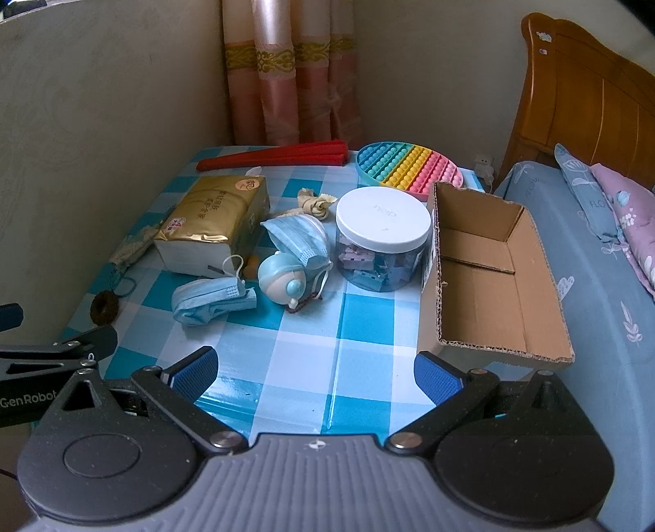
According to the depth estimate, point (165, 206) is 42.3 cm from the camera.
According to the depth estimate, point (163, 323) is 28.2 cm from the camera.
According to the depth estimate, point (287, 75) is 49.2 cm from the camera.
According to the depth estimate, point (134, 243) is 33.1 cm from the camera.
